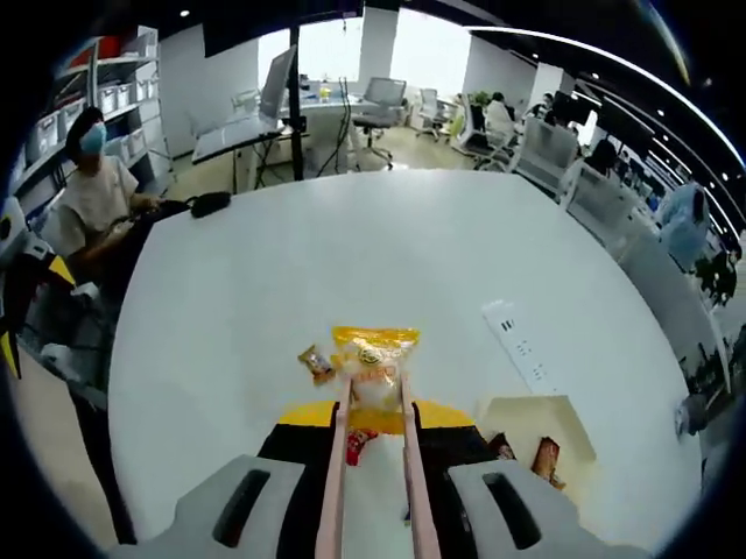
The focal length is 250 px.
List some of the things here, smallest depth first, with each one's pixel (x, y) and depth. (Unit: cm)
brown snack packet: [546, 459]; 17.3 cm
brown snack packet: [499, 444]; 19.1 cm
red wrapped candy: [357, 439]; 19.7 cm
beige square tray: [523, 422]; 21.6 cm
brown snack packet: [322, 370]; 24.6 cm
white power strip: [501, 317]; 32.1 cm
gray office chair: [546, 151]; 133.6 cm
gray office chair: [486, 149]; 183.1 cm
gray office chair: [387, 93]; 203.5 cm
green plant: [481, 98]; 265.7 cm
gray office chair: [434, 120]; 330.6 cm

